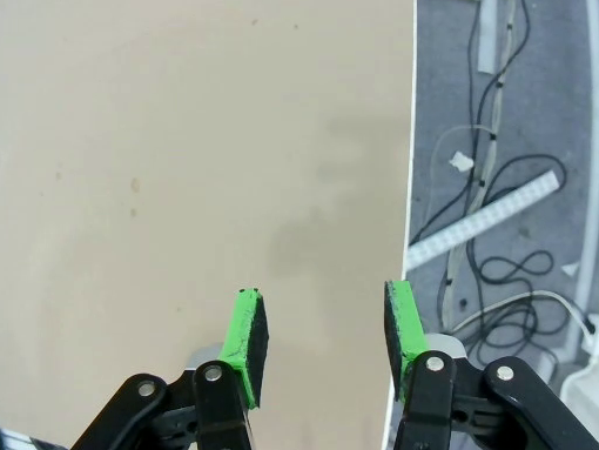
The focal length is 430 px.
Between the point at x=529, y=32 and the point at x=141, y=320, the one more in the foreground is the point at x=141, y=320.
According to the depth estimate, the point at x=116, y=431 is three inches from the camera.
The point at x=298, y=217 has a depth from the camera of thirteen inches.
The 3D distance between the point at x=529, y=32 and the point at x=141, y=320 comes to fifty-five inches.
